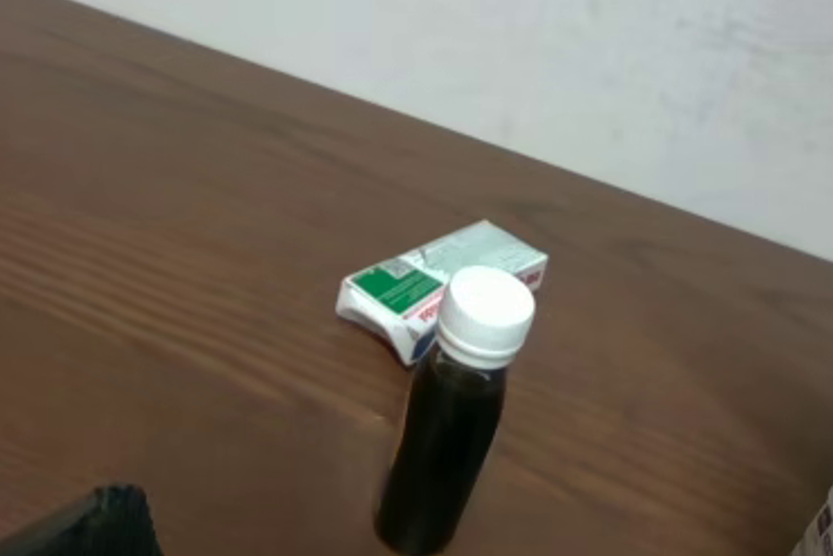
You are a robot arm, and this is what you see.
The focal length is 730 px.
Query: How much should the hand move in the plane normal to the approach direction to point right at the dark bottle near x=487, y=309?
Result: 0.1 cm to the right, 4.4 cm down.
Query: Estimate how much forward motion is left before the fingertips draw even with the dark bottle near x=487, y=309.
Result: Around 12.9 cm.
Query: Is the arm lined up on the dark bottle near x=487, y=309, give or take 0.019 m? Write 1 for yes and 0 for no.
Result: 0
